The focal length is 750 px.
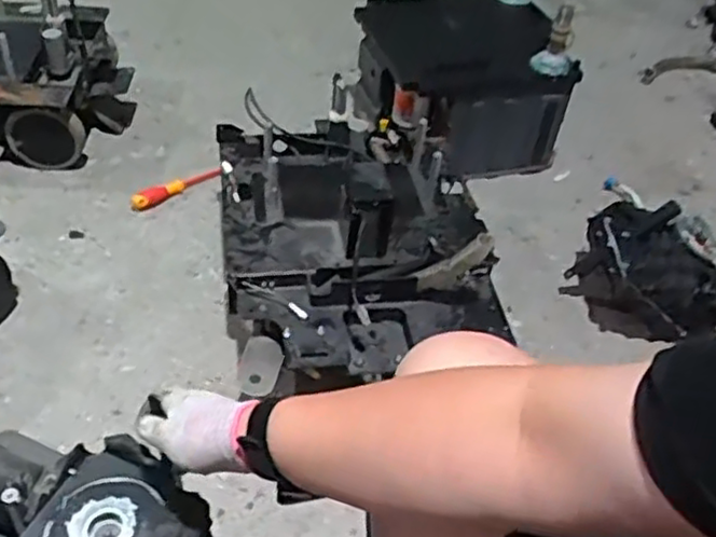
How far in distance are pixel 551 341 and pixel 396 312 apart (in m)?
0.36

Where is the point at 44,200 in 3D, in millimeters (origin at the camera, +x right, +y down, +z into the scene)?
(-579, -127, 1358)

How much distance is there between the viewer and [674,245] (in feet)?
3.96

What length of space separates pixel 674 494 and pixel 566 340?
969 mm

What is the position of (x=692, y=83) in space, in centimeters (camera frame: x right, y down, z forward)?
(85.2, -47.1, 194.3)

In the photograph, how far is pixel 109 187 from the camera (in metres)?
1.41

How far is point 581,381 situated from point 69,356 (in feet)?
3.11

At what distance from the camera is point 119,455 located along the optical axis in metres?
0.75

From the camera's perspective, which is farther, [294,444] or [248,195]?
[248,195]

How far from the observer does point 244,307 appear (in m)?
1.08

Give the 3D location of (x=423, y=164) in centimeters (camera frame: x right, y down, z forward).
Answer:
(11.6, -18.5, 133.6)

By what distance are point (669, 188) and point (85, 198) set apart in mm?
1208

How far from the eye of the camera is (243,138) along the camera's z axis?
1.27 meters

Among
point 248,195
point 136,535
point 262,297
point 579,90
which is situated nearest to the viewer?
point 136,535

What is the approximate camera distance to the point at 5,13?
1461 mm

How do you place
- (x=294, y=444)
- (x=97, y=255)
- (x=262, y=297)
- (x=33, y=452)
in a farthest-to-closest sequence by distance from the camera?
1. (x=97, y=255)
2. (x=262, y=297)
3. (x=33, y=452)
4. (x=294, y=444)

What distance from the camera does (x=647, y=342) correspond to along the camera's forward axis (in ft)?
4.19

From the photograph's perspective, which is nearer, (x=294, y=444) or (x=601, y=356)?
(x=294, y=444)

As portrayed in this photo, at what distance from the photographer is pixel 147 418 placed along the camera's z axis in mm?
671

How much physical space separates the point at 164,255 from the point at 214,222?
0.392 feet

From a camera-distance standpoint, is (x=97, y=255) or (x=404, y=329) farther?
(x=97, y=255)

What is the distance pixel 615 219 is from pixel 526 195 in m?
0.31

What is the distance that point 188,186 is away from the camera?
1443 mm
